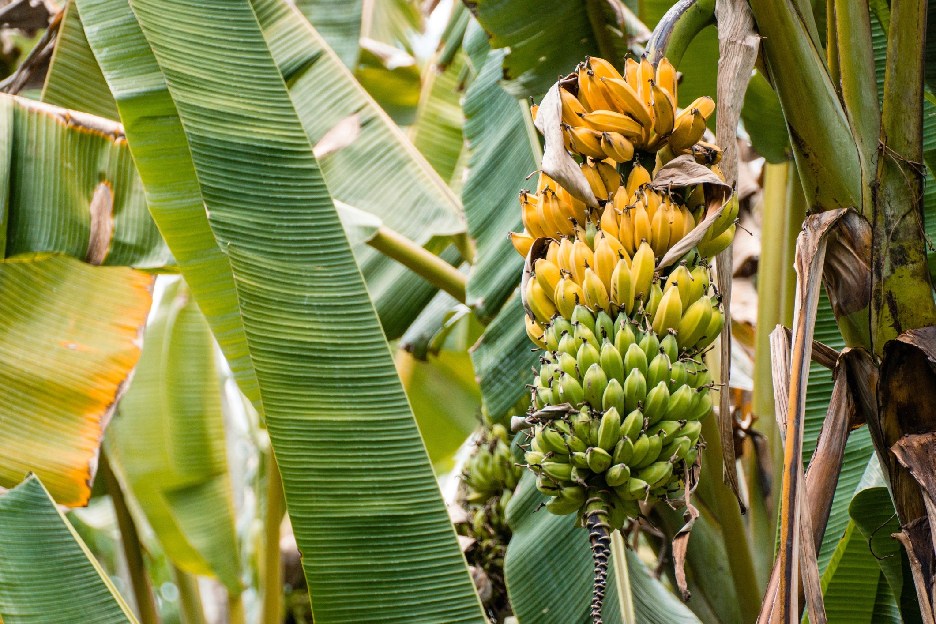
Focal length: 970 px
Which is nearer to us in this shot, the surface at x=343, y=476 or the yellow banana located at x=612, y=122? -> The yellow banana located at x=612, y=122.
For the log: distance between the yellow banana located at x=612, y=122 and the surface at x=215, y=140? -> 0.9 m.
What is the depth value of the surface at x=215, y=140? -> 2.1 m.
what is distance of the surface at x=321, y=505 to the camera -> 1.9 m.
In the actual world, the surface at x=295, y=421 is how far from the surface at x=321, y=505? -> 0.2 m.
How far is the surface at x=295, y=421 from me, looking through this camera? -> 1.9 m.
